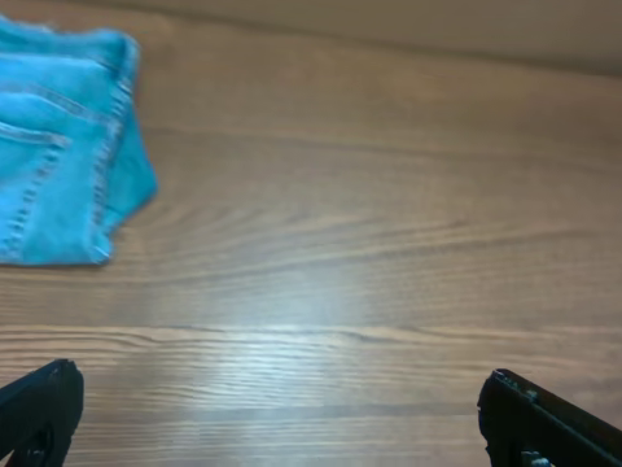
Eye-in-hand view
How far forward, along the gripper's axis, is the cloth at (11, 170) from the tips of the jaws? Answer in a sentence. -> The axial distance from the jaws to the cloth at (11, 170) is 0.277 meters.
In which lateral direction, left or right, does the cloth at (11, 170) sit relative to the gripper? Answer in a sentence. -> The cloth at (11, 170) is positioned to the gripper's left.
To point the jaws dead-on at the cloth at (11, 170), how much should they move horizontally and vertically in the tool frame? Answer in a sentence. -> The alignment correction needed for the cloth at (11, 170) in the gripper frame is 0.236 meters to the left and 0.037 meters down.
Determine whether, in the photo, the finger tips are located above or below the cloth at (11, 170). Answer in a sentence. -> The finger tips appear below the cloth at (11, 170) in the photo.
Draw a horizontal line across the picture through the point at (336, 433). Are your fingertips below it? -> No.
